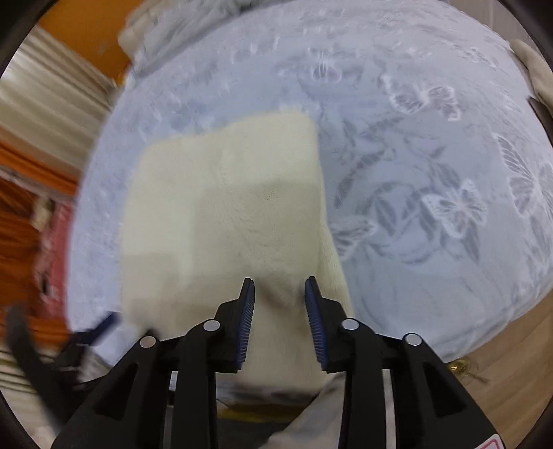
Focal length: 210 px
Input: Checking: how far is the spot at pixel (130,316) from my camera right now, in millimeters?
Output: About 160 mm.
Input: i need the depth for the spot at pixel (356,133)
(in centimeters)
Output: About 20.7 cm.
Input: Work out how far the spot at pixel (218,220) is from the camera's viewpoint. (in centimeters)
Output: About 15.7 cm.
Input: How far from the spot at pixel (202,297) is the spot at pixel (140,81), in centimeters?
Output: About 107.7 cm.
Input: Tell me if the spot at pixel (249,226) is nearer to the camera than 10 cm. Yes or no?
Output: No.
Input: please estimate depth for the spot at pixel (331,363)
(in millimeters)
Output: About 62 mm.
